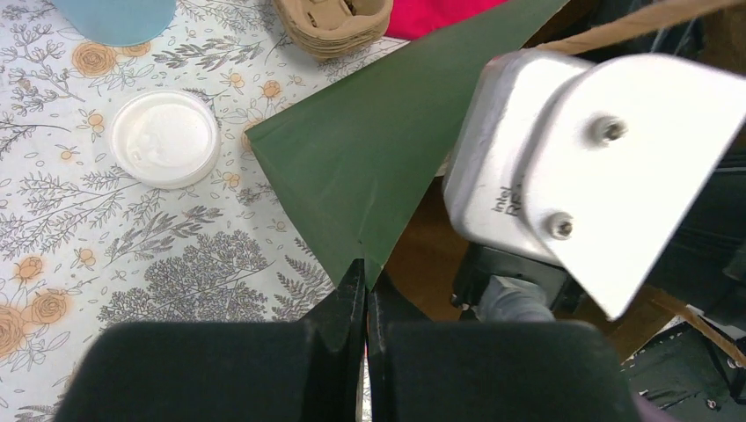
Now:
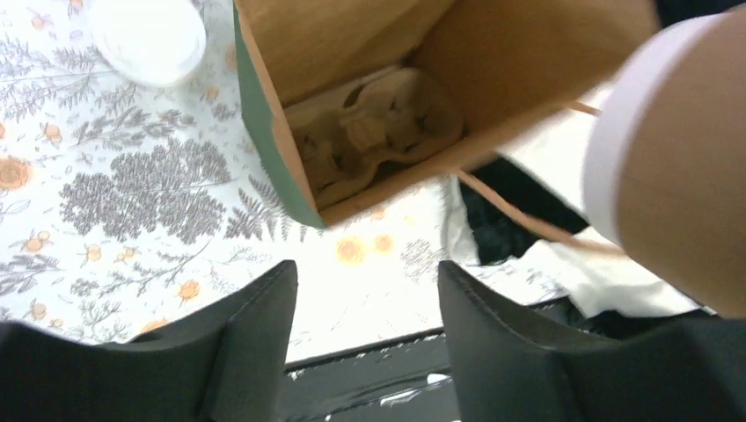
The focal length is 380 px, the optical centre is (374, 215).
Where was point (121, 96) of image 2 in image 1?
[147, 205]
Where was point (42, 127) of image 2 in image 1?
[77, 253]
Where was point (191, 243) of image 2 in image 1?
hidden
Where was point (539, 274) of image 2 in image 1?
hidden
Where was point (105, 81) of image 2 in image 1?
[130, 194]
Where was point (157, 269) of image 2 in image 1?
hidden
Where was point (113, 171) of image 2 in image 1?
[148, 283]
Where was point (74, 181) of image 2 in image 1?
[110, 302]
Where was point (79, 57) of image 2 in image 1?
[105, 178]
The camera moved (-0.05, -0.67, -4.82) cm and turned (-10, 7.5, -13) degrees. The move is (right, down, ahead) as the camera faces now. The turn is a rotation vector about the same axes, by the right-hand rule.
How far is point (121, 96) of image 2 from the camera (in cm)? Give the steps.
Match in image 1: (147, 205)
Lens distortion: small
Corrected for the turn = (147, 205) rotated by (10, -7.5, 13) degrees = (82, 70)
Shift in x = 82 - 121 = -39 px
Pixels from centre = 82 - 374 = -292 px
Depth = (focal length * move right - pixels from centre * move ahead) / shift = (380 * (-0.05) - (-292) * (-4.82)) / (-39) = (-19 - 1407.44) / (-39) = -1426.44 / (-39) = 36.6 cm
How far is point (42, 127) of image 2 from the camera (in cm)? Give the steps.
Match in image 1: (77, 253)
Lens distortion: small
Corrected for the turn = (77, 253) rotated by (10, -7.5, 13) degrees = (-11, 104)
Shift in x = -11 - 42 = -53 px
Pixels from centre = -11 - 374 = -385 px
Depth = (focal length * move right - pixels from centre * move ahead) / shift = (380 * (-0.05) - (-385) * (-4.82)) / (-53) = (-19 - 1855.7) / (-53) = -1874.7 / (-53) = 35.4 cm
